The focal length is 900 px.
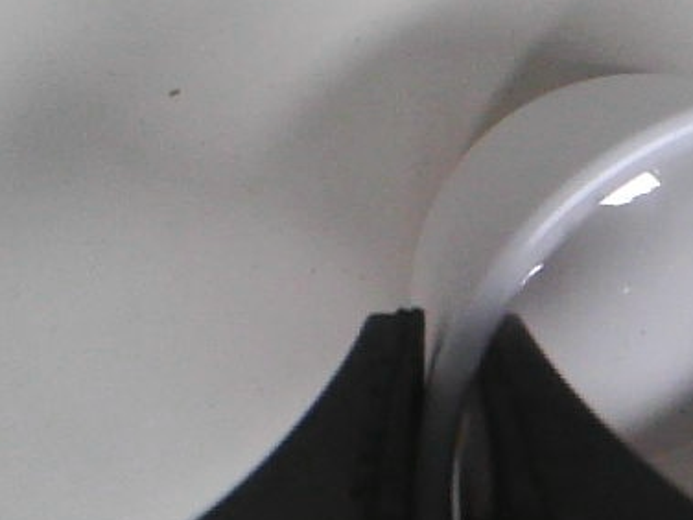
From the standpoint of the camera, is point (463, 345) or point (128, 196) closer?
point (463, 345)

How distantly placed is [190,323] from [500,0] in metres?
0.090

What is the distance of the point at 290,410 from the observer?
0.620ft

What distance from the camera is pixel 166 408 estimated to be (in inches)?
7.44

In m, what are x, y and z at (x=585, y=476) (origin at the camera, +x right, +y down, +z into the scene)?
(0.020, 0.018, 0.078)

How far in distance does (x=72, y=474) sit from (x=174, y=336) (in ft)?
0.107

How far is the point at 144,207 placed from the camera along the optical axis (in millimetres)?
184

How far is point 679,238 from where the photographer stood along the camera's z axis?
0.173 metres

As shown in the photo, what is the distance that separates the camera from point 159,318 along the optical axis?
187 millimetres

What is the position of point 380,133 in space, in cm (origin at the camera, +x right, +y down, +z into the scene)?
(0.7, -2.6, 18.2)

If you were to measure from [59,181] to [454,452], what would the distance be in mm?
109

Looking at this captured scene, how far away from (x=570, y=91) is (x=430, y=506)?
0.102 m

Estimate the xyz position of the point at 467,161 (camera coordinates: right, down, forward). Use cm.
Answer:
(2.4, -2.0, 17.9)

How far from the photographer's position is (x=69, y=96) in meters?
0.180

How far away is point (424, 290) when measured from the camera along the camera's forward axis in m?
0.179

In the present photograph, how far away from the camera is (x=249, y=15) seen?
17.9 centimetres

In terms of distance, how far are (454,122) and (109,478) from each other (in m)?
0.098

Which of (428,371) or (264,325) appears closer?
(428,371)

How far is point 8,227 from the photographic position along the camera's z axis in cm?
18.4
